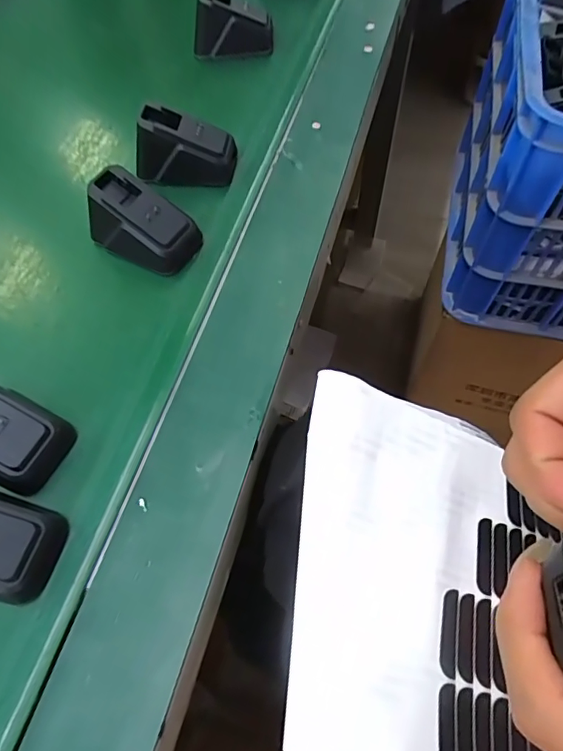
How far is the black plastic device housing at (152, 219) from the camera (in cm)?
30.5
